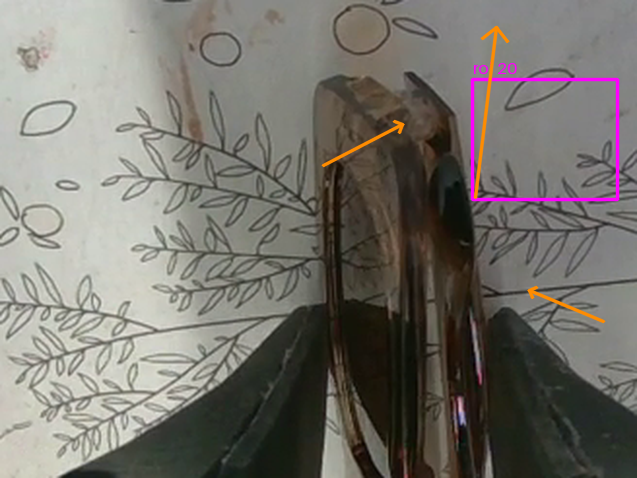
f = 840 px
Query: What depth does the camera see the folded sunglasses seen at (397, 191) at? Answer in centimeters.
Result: 12.9
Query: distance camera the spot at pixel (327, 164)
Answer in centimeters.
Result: 13.9
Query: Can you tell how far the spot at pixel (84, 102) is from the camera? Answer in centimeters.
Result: 14.0
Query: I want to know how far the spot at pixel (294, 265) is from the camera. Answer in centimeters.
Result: 14.9
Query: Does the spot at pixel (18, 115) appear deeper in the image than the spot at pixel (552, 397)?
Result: yes
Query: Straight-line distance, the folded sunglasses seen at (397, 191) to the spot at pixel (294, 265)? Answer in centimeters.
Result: 2.8
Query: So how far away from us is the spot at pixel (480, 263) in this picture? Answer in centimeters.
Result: 14.4
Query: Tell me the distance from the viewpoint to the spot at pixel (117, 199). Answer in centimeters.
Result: 14.7
